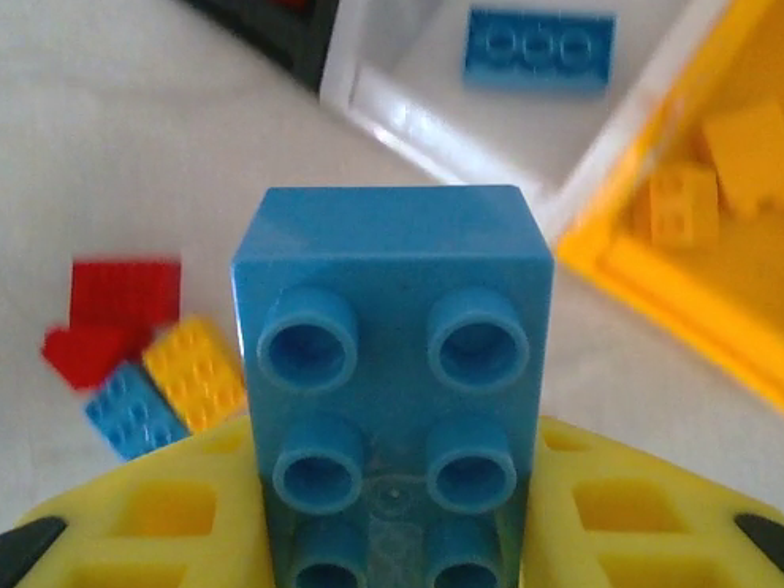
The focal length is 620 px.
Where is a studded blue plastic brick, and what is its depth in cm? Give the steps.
Position in the image: (390, 306)
Edge pixels: (249, 389), (539, 389)
Size in the image = 539 - 249 = 290 px
Physical size: about 3.2 cm
Depth = focal length * physical size / size in the image = 620 * 3.2 / 290 = 6.8 cm
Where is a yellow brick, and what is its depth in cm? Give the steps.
Position in the image: (749, 148)
Edge pixels: (734, 110), (771, 205)
Size in the image = sqrt((771 - 734)^2 + (205 - 110)^2) = 102 px
Physical size: about 4.2 cm
Depth = focal length * physical size / size in the image = 620 * 4.2 / 102 = 25.5 cm
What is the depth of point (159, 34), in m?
0.330
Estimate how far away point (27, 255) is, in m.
0.326
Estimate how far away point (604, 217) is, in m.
0.229
